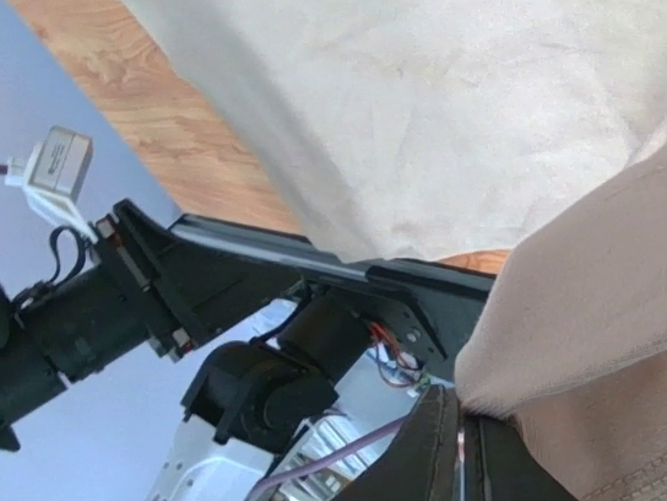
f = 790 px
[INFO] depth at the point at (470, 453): 4.0 in.
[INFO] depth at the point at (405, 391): 27.9 in.
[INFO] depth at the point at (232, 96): 22.0 in.
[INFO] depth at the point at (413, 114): 16.4 in.
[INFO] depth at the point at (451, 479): 3.6 in.
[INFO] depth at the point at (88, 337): 19.7 in.
